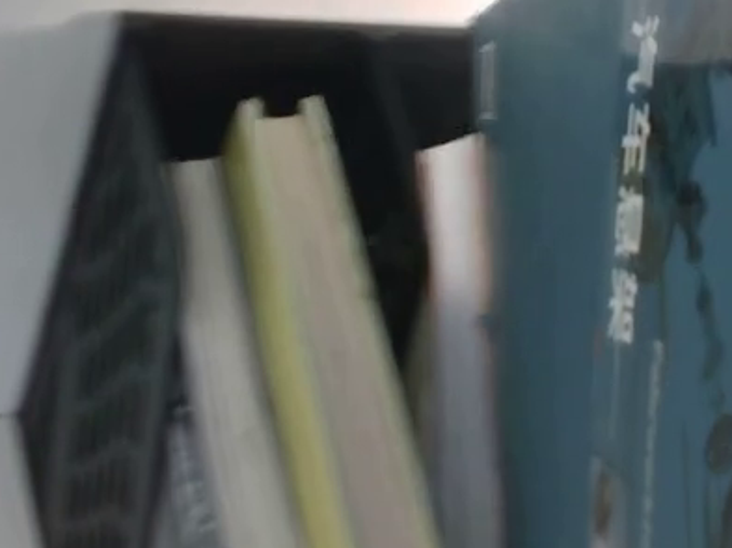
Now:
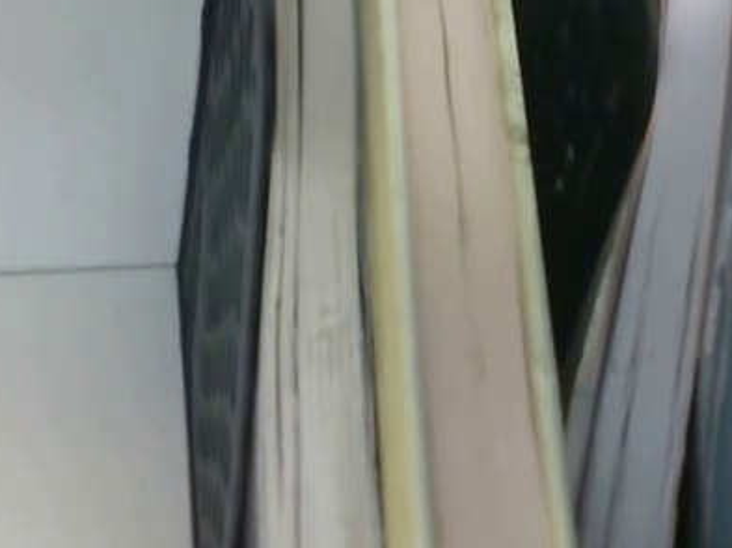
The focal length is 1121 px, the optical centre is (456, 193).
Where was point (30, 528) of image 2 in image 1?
out of view
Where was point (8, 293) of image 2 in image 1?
out of view
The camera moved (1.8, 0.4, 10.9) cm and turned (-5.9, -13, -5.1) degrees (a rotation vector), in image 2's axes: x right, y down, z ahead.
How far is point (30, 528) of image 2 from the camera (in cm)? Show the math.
Same point in image 1: out of view, so can't triangulate
Depth ≈ 42.1 cm
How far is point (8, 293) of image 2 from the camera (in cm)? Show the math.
Same point in image 1: out of view, so can't triangulate
Depth ≈ 45.0 cm
